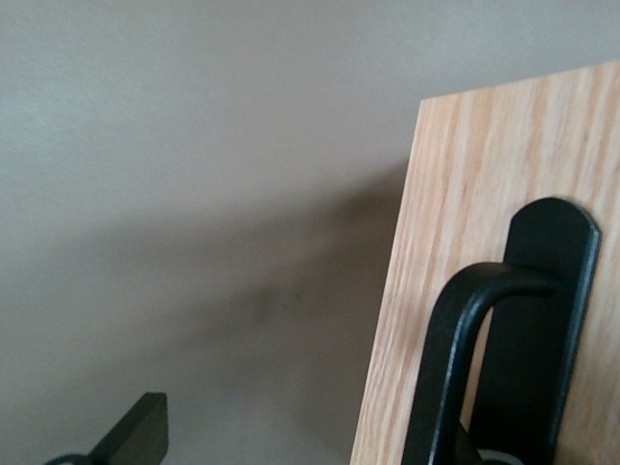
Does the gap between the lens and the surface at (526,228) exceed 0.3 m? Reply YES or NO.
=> NO
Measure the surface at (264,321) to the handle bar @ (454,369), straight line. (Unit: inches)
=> around 10.0 in
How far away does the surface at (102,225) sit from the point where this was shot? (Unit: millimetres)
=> around 300 mm
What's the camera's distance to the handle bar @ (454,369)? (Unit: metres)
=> around 0.114 m
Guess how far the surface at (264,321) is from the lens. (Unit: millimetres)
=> around 353 mm
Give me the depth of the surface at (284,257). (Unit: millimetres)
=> around 351 mm
